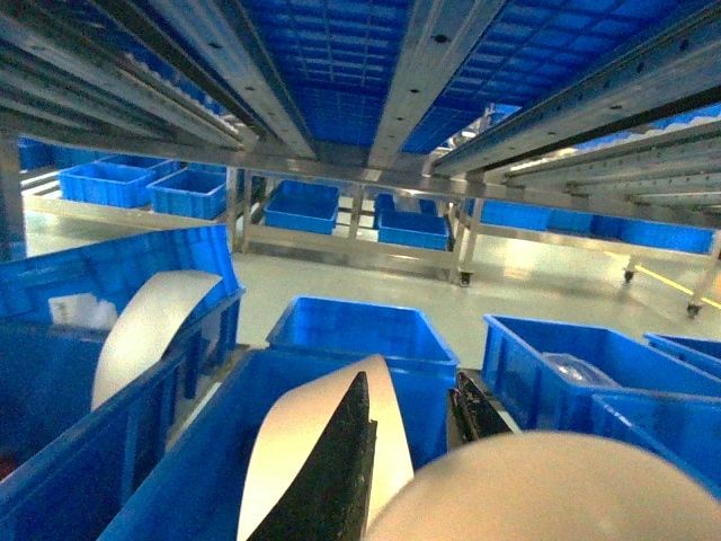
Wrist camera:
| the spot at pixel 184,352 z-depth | 627mm. |
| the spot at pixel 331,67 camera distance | 420mm. |
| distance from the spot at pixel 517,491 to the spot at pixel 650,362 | 1079mm. |
